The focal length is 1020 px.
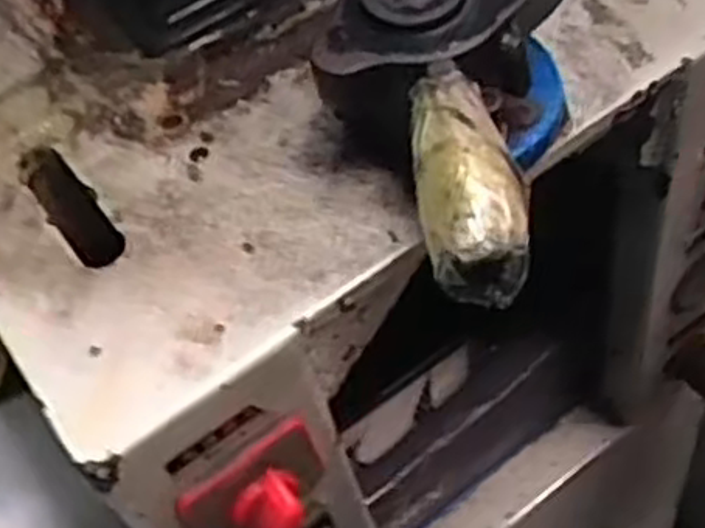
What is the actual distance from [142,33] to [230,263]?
0.149 metres

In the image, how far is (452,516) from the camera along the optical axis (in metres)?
0.743

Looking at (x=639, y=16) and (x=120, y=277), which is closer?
(x=120, y=277)

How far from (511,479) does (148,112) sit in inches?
16.31

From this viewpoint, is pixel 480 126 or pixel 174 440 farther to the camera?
pixel 174 440

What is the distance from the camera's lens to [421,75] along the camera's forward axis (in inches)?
14.96

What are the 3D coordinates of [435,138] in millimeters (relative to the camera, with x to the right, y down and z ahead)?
(29, -43, 348)

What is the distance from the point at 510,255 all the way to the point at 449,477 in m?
0.419

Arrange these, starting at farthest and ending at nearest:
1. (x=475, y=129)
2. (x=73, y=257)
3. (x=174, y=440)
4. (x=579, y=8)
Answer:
(x=579, y=8)
(x=73, y=257)
(x=174, y=440)
(x=475, y=129)

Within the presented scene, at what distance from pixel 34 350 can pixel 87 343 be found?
0.021 m

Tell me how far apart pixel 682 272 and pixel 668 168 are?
0.121m

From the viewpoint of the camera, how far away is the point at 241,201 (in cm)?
44.1

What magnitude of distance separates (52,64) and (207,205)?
0.428 feet

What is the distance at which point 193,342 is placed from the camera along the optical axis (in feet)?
1.318

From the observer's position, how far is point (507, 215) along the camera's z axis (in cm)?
32.6

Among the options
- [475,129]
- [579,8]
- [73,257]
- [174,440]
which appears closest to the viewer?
[475,129]

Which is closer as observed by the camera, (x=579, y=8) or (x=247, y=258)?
(x=247, y=258)

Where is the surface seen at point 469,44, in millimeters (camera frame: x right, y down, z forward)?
(44, -83, 382)

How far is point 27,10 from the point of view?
0.534 metres

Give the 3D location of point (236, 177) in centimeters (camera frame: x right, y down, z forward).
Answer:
(-5.0, -3.8, 44.8)

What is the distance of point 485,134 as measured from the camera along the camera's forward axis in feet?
1.137

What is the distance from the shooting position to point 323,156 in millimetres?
449

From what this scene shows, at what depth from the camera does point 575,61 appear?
462 millimetres
